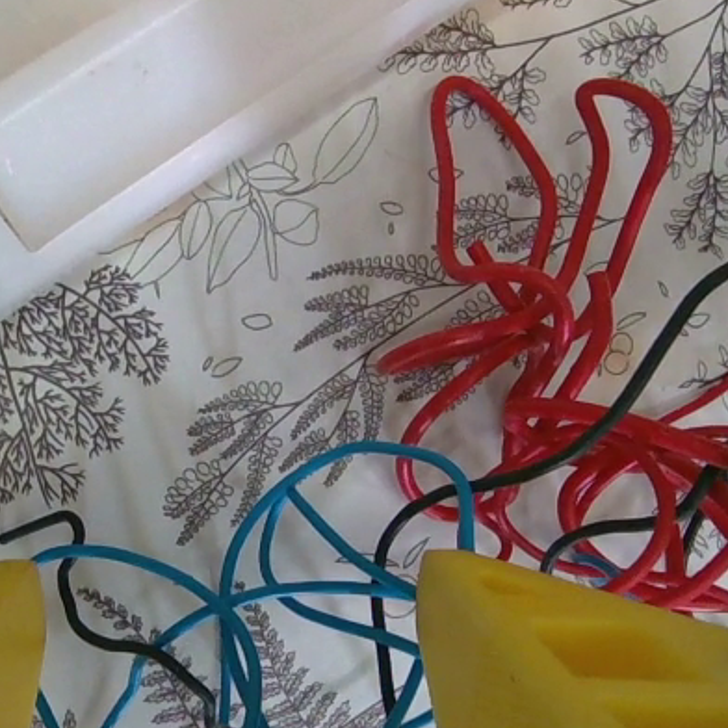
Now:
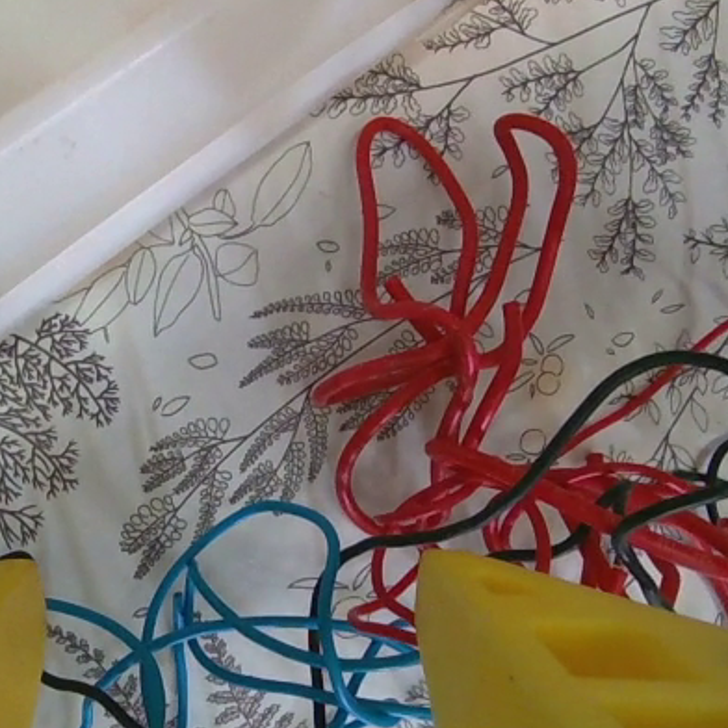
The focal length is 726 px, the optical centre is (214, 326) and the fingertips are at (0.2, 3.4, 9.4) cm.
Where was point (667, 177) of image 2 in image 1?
out of view
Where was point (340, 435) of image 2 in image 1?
[398, 406]
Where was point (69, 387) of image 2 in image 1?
[117, 342]
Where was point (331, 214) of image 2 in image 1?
[396, 175]
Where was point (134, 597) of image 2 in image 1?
[177, 563]
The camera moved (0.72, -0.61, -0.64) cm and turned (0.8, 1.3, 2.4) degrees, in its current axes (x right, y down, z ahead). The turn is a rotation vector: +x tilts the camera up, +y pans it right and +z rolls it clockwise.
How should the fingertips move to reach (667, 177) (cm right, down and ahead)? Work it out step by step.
Same point in image 1: out of view, so can't triangulate
Estimated depth: about 16.0 cm
Right of the camera = (x - centre x) * depth / focal length = (667 - 214) * 16.0 / 726 = 10.0 cm
Down from the camera = (y - centre y) * depth / focal length = (177 - 326) * 16.0 / 726 = -3.3 cm
From the fingertips = (right, down, depth) - fingertips = (10.0, -3.3, 16.0) - (0.2, 3.4, 9.4) = (9.8, -6.7, 6.6) cm
Would the fingertips close on that exact spot? no
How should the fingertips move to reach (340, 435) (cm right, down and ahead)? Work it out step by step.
Same point in image 1: (398, 406)
Lens distortion: small
Corrected for the turn = (398, 406) rotated by (-0.8, -1.3, -2.4) degrees = (384, 408)
Disparity in x = 384 - 340 = 44 px
Pixels from centre = 384 - 214 = 170 px
Depth = (focal length * move right - pixels from centre * move ahead) / disparity = (726 * 0.72 - 170 * (-0.64)) / 44 = (522.72 - (-108.8)) / 44 = 631.52 / 44 = 14.4 cm
Right of the camera = (x - centre x) * depth / focal length = (340 - 214) * 14.4 / 726 = 2.5 cm
Down from the camera = (y - centre y) * depth / focal length = (435 - 326) * 14.4 / 726 = 2.2 cm
From the fingertips = (right, down, depth) - fingertips = (2.5, 2.2, 14.4) - (0.2, 3.4, 9.4) = (2.3, -1.2, 5.0) cm
Would the fingertips close on that exact spot? no
